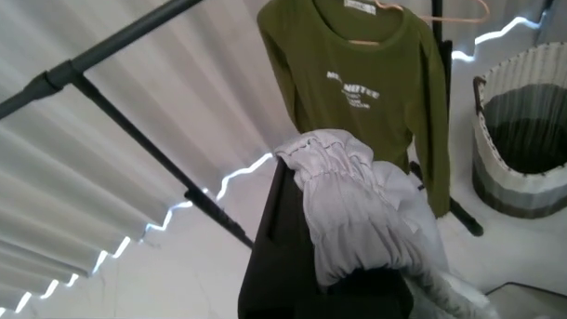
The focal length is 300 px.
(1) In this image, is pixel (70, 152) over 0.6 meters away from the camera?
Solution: yes
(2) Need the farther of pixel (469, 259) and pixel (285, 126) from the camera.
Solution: The more distant is pixel (285, 126).
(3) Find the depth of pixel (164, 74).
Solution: It's about 1.23 meters away.
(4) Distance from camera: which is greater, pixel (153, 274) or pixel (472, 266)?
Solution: Pixel (153, 274) is further away.
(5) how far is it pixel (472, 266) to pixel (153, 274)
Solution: About 1.45 meters apart.
